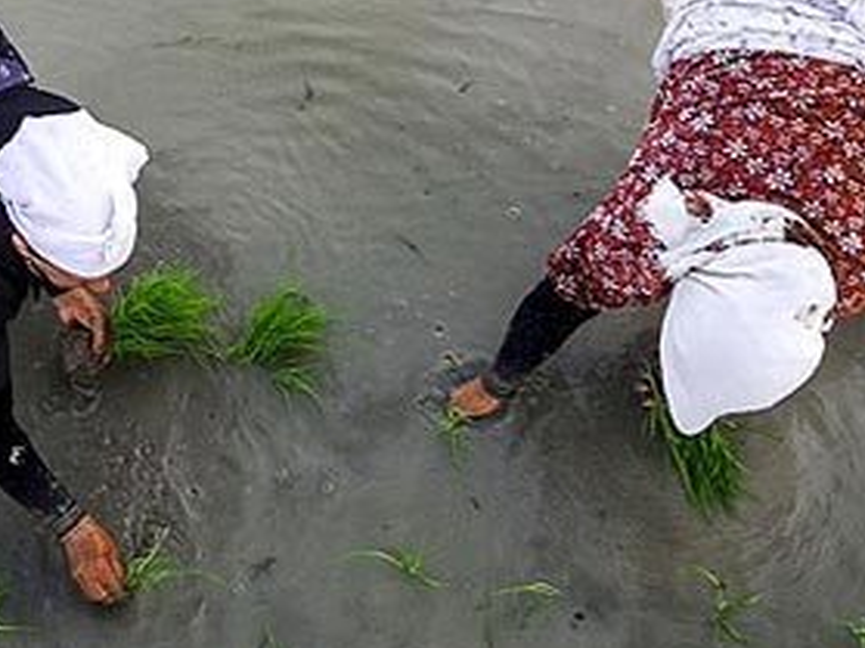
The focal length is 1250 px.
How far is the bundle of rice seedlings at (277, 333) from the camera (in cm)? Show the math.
Edge pixels: (226, 346), (314, 390)
True size: about 22.7 cm
Apparent size = sqrt((314 - 226)^2 + (390 - 346)^2) = 98 px
Depth = focal length * true size / apparent size = 1250 * 22.7 / 98 = 289.5 cm
